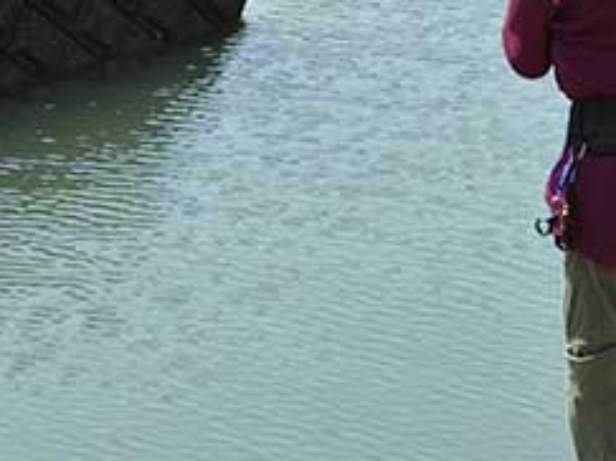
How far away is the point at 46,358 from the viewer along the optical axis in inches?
229

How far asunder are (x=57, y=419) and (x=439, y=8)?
3.85 metres

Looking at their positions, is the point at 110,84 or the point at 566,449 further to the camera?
the point at 110,84

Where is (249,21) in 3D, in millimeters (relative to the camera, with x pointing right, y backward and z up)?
(-242, -8694, 866)

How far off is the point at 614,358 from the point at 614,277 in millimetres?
126

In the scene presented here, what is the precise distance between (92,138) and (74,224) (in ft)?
2.56

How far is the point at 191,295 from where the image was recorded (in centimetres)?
621

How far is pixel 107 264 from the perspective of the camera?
6457mm

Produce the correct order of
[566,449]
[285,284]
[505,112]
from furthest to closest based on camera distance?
1. [505,112]
2. [285,284]
3. [566,449]

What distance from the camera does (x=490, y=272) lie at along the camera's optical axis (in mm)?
6286

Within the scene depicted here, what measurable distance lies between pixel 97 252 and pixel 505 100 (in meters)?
1.90

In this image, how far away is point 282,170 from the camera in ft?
23.5

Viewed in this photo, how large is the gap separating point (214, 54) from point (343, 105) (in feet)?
2.62

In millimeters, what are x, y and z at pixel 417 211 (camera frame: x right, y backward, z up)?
(350, -6762, 61)

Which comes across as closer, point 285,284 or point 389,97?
point 285,284

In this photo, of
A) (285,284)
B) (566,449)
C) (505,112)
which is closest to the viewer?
(566,449)

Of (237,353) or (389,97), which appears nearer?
(237,353)

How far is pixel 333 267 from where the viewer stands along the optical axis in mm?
6367

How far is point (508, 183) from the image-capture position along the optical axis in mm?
6974

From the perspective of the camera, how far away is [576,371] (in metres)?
3.18

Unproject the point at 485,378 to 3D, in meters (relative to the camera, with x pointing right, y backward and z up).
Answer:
(0.47, -5.58, -0.39)

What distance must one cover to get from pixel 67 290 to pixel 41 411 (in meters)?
0.83

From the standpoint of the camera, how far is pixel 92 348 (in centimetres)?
587
